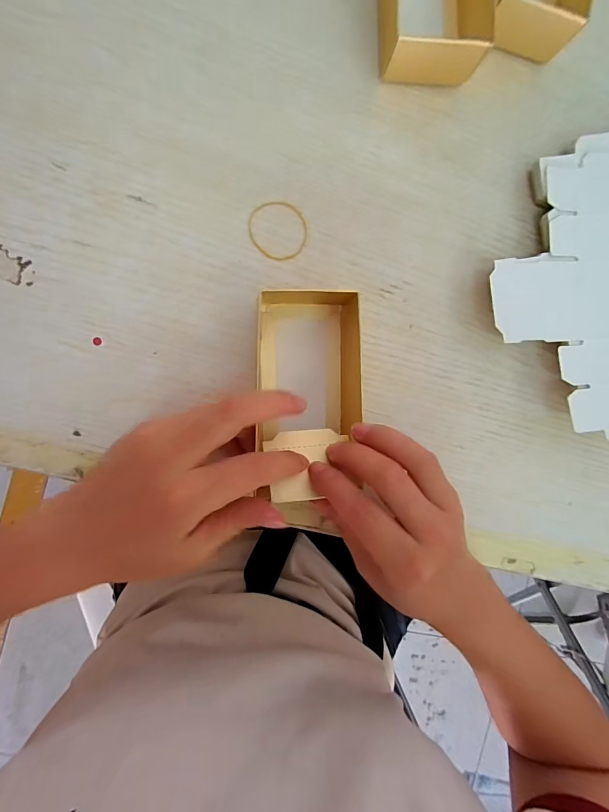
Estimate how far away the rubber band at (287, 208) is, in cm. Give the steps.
Endpoints: (277, 200), (277, 262)
Actual span: about 3.8 cm
Span in the image = 262 - 200 = 62 px
Focal length: about 370 px
Distance = focal length * actual span / span in the image = 370 * 3.8 / 62 = 22.7 cm
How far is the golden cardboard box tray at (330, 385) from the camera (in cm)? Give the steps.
Endpoints: (308, 290), (308, 505)
Actual span: about 12.7 cm
Span in the image = 505 - 290 = 215 px
Distance = focal length * actual span / span in the image = 370 * 12.7 / 215 = 21.9 cm
